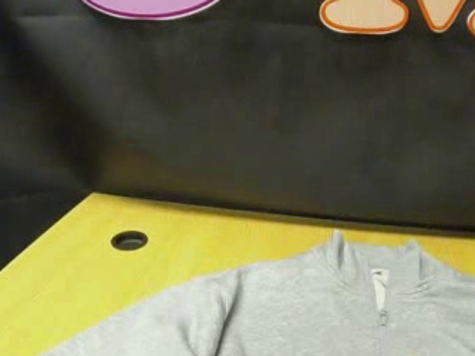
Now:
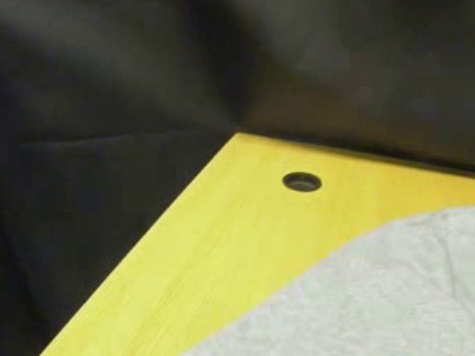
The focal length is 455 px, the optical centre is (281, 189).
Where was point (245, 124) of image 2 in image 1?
[96, 185]
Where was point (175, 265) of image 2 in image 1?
out of view
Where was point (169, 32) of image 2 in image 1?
[12, 104]
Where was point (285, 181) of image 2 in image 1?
[114, 241]
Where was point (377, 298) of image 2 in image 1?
out of view
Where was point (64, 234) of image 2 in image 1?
out of view
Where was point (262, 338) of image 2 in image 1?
out of view
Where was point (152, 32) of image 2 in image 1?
out of view
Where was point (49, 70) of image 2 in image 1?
out of view
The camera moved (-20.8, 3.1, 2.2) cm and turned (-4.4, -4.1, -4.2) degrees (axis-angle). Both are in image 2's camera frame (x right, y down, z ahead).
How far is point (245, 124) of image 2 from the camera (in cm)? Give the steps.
In image 1: (96, 185)
Lens distortion: too large to triangulate
Estimated depth ≈ 72.5 cm
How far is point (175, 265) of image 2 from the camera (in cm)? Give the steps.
In image 1: out of view, so can't triangulate
Estimated depth ≈ 44.3 cm
